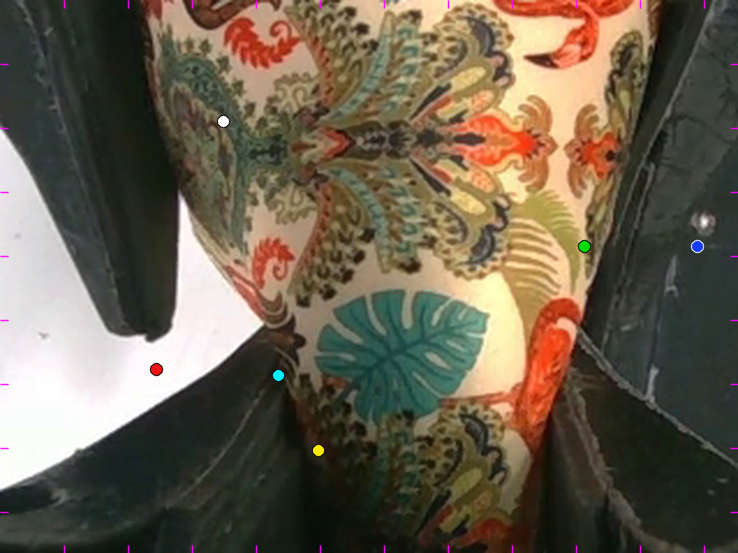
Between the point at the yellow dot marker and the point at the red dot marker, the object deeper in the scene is the point at the red dot marker.
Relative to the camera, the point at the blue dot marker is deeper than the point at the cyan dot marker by 32 centimeters.
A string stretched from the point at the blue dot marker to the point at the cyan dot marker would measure 35 centimeters.
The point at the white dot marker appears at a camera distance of 11 centimeters.
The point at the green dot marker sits 11 centimeters from the camera.
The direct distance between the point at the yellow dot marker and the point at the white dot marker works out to 4 centimeters.
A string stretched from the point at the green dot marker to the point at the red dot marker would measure 24 centimeters.
